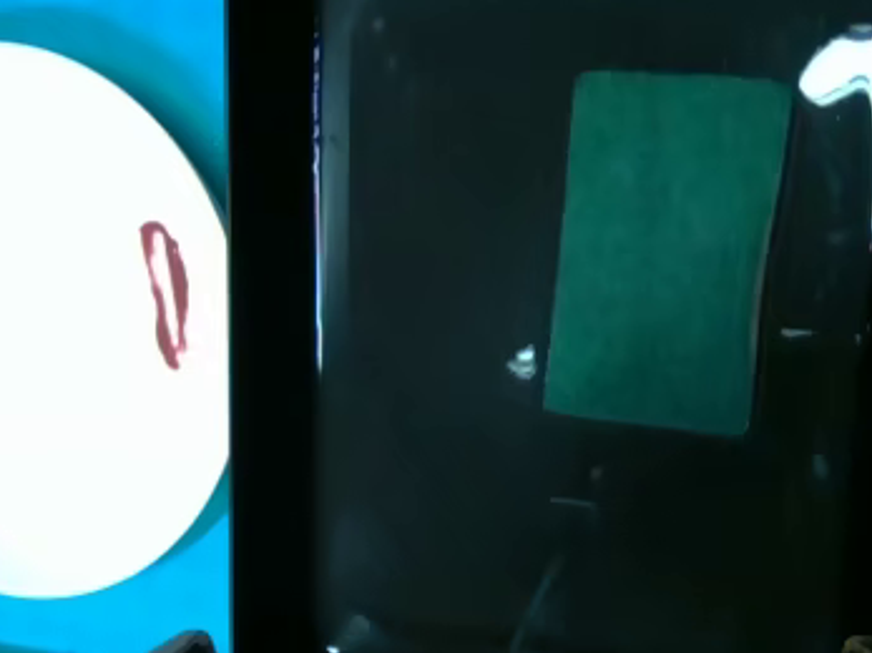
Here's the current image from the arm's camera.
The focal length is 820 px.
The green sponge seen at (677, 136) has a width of 2.0 inches.
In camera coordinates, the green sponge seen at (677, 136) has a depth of 8.2 inches.
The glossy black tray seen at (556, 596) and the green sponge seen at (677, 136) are 5.7 inches apart.
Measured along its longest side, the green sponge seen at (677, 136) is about 3.5 inches.
